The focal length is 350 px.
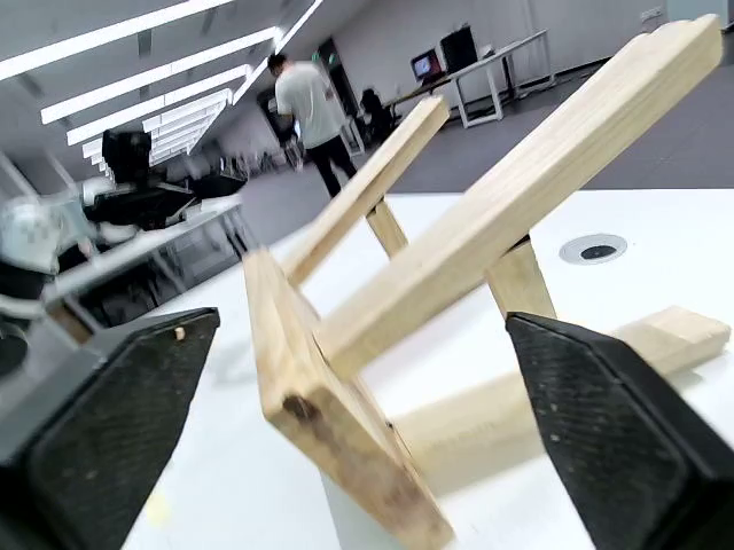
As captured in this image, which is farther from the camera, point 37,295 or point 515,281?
point 37,295

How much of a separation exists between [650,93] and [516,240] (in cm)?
5.7

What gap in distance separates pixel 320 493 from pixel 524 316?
187mm

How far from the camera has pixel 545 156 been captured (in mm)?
123

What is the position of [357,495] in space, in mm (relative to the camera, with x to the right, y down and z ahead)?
(-3, 69, 120)

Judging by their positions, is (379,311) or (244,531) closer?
(379,311)

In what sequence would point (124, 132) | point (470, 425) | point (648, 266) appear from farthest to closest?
point (124, 132)
point (648, 266)
point (470, 425)

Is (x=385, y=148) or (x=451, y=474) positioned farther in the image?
(x=385, y=148)

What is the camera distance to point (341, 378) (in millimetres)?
125

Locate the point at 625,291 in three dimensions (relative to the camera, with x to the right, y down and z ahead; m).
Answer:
(0.189, -0.003, 0.253)

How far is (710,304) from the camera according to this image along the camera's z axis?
0.714 ft

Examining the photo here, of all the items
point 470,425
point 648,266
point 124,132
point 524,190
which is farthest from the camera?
point 124,132

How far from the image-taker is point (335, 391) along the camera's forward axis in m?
0.104

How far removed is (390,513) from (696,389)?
173 millimetres

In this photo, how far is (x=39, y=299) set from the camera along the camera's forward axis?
0.344 metres

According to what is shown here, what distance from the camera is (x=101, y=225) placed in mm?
356

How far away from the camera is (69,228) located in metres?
0.347

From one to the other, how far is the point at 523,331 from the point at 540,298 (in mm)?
58

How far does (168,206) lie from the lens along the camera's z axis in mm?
355

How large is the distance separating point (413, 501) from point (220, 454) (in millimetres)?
212

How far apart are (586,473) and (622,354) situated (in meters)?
0.023

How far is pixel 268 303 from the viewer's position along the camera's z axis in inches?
6.25

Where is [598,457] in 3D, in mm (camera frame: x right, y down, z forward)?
(41, 29, 61)
